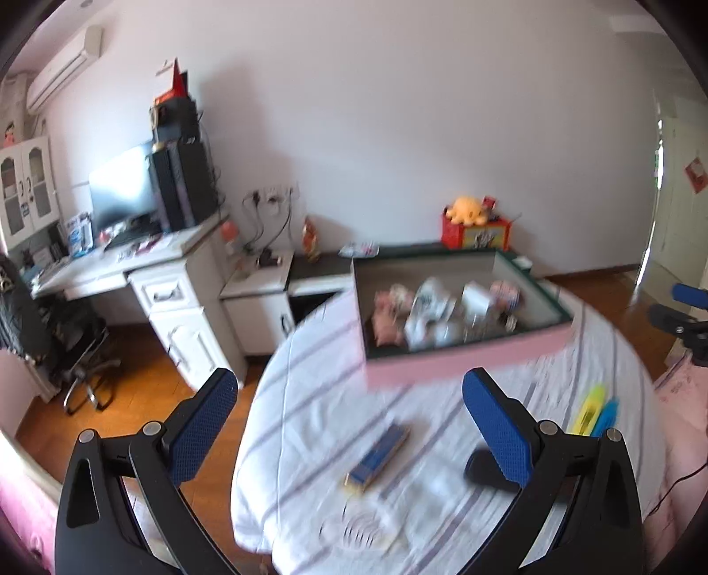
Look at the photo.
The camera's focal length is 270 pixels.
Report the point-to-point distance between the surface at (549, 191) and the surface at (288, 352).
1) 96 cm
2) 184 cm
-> 2
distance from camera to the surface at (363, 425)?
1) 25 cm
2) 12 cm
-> 1
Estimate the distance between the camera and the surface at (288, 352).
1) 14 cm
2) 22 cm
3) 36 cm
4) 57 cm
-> 3
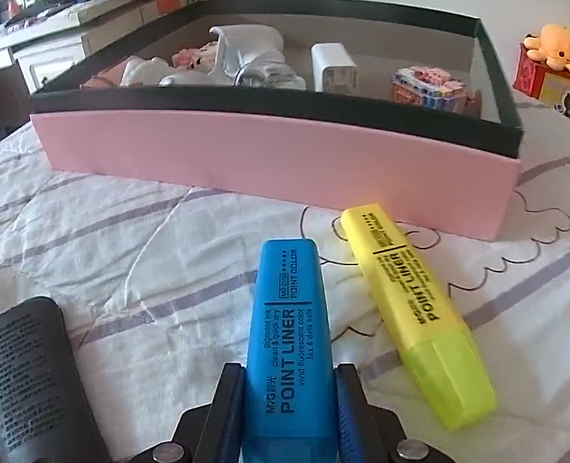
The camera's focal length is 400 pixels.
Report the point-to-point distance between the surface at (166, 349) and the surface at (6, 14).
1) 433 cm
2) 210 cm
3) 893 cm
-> 2
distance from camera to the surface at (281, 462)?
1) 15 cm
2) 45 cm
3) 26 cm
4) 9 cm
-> 4
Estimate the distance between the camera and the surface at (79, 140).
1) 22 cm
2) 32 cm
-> 1
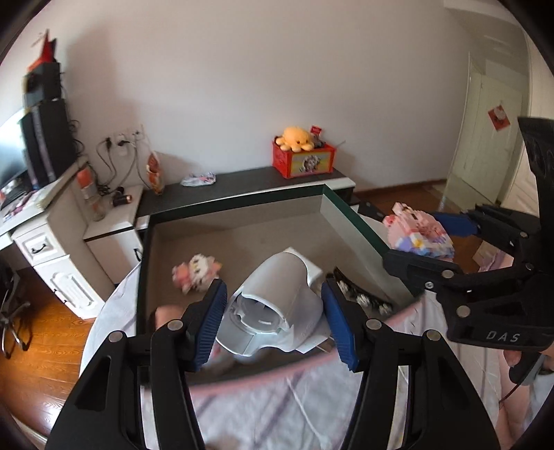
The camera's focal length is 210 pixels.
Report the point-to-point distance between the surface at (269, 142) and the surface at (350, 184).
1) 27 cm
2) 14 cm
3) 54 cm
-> 3
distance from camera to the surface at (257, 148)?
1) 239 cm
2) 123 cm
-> 2
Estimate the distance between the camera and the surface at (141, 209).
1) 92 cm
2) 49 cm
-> 1
